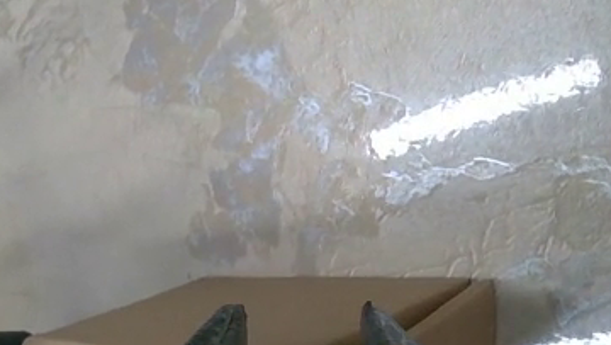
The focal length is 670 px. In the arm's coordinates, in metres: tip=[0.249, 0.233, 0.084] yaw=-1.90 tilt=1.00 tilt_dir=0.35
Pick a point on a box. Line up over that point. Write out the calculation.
Box: pixel (331, 308)
Spot straight below the gripper: (445, 281)
Gap right in the image ~ -0.019 m
Gap up in the image ~ -0.006 m
Image right, in the arm's axes = (cos(yaw), sin(yaw)) = (cos(-1.90), sin(-1.90)) = (-0.323, -0.946)
Image up, in the arm's axes = (-sin(yaw), cos(yaw)) = (0.946, -0.323)
Move = gap right * image right + gap up * image up = -0.019 * (-0.323, -0.946) + (-0.006) * (0.946, -0.323) = (0.000, 0.020) m
Goal = tip + move = (0.249, 0.233) + (0.000, 0.020) = (0.249, 0.253) m
Length of the move = sqrt(0.000**2 + 0.020**2) = 0.02000 m
Lined up before the move (within 0.02 m)? 0.02000 >= 0.02, so no
